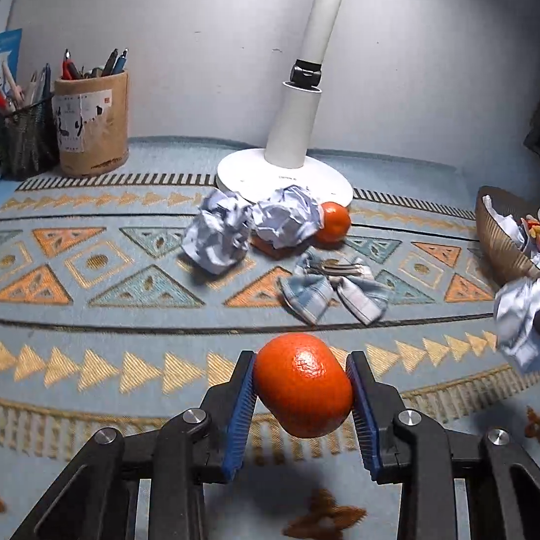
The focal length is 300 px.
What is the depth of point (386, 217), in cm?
35.5
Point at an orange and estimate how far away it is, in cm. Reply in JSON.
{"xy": [302, 383], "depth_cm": 9.4}
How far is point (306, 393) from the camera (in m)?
0.09
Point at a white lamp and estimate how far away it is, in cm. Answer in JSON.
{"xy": [253, 174], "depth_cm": 31.9}
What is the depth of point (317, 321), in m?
0.21
